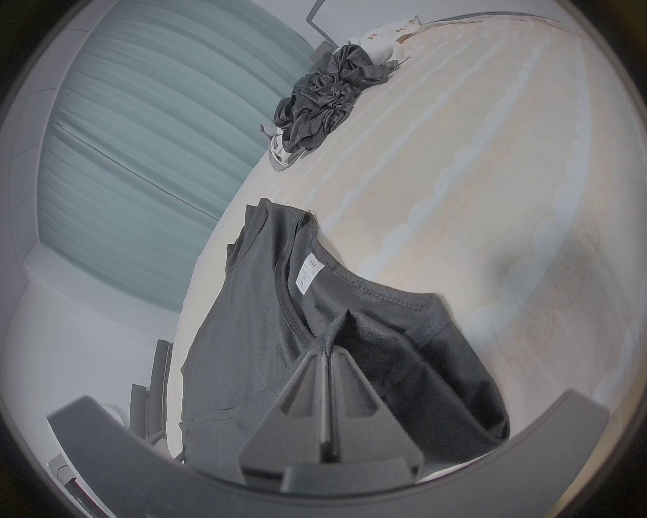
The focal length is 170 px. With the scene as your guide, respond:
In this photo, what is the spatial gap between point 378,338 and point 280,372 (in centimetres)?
9.4

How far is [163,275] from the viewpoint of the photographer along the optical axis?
5.241 ft

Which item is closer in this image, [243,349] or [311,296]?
[311,296]

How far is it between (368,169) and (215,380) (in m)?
0.372

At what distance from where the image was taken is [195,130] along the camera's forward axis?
984mm

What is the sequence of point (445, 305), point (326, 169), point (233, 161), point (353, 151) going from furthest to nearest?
point (233, 161), point (326, 169), point (353, 151), point (445, 305)

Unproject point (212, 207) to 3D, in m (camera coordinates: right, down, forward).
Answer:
(-1.031, -0.483, 1.420)

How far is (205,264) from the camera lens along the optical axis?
764 mm

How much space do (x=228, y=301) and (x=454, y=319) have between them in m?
0.317

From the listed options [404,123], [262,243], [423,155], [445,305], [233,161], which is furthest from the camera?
[233,161]

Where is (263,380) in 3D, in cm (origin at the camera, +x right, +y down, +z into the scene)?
(-5.8, 11.7, 14.2)

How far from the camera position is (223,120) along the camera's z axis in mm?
1030

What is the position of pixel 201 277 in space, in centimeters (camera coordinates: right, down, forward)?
(-58.5, 8.5, 72.9)

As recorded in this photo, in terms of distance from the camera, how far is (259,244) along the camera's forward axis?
273mm

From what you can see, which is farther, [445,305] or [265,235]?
[265,235]

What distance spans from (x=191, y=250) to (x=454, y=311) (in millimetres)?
2110

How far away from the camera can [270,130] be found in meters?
0.369

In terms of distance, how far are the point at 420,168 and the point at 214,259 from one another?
711 millimetres

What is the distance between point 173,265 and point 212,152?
130.2 cm

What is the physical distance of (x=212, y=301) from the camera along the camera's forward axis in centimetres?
38.9

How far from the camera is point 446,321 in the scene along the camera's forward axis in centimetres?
7.3

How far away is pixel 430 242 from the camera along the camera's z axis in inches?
3.87

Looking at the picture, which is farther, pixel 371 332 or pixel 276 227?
pixel 276 227
